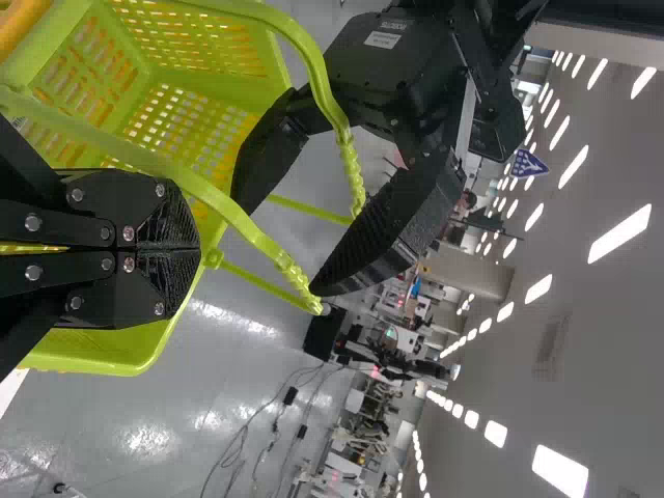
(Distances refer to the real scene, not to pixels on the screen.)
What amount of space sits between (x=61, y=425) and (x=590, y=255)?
5.188m

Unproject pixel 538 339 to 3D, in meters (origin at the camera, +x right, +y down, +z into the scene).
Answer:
(2.772, 1.281, 5.572)

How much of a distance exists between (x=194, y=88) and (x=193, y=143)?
0.239ft

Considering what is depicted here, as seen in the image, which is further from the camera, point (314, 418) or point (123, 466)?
point (314, 418)

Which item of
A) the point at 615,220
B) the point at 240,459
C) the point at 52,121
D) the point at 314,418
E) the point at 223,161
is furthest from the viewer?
the point at 314,418

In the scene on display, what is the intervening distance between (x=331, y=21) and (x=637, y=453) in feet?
11.548

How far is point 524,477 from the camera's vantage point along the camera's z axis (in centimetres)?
440.8

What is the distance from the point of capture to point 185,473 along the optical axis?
2724mm

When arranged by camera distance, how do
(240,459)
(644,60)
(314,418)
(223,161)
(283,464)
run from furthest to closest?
(314,418) → (283,464) → (240,459) → (644,60) → (223,161)

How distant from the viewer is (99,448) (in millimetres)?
1819

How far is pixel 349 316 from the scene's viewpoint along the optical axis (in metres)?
4.603

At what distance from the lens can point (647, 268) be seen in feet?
11.322

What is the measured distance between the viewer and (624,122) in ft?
17.377

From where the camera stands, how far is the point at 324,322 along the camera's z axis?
4.365m

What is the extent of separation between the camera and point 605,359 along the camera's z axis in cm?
361.6

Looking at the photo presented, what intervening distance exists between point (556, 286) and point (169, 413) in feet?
17.073

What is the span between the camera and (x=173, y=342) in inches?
83.16

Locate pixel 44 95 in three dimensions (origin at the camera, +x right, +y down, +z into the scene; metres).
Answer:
(-0.273, -0.141, 0.377)

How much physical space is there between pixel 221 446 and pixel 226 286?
1.539 metres

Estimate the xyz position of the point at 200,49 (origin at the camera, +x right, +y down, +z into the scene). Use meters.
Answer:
(-0.145, -0.211, 0.432)

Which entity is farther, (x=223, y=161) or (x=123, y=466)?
(x=123, y=466)

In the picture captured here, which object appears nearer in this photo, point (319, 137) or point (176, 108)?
point (176, 108)

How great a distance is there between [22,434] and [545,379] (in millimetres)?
5031
